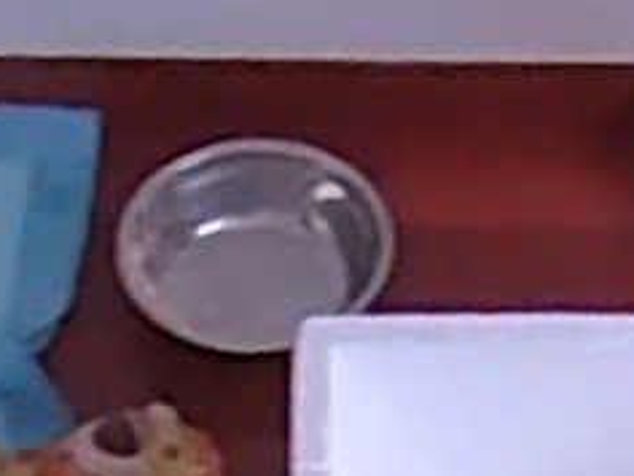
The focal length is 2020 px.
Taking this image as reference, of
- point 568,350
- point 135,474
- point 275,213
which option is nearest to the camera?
point 568,350

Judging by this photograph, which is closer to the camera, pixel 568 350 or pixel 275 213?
pixel 568 350

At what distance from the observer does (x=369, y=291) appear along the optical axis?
1.676 metres

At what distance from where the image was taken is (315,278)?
1667 mm

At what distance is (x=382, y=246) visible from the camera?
168.3 cm

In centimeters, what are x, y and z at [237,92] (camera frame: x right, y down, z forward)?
(-6.9, -12.7, 177.4)

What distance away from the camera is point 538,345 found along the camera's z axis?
4.407ft

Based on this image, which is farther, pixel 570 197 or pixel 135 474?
pixel 570 197

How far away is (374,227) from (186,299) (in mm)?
169

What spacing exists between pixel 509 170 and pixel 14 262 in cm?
42.4

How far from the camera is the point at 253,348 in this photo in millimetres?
1619

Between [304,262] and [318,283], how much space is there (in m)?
0.021

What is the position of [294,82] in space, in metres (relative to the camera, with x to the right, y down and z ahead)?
(-0.020, -0.136, 1.774)

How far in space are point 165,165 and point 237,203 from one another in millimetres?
73

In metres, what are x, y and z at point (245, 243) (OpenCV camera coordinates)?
(-0.059, 0.005, 1.680)

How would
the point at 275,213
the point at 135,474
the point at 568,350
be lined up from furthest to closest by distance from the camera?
the point at 275,213
the point at 135,474
the point at 568,350

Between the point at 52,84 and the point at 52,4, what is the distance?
0.251 m

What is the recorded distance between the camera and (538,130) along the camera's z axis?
1.751m

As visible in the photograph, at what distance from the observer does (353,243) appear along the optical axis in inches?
66.05

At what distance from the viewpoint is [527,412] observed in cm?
135.0

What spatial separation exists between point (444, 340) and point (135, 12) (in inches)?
16.26

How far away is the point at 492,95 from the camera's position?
1.777m
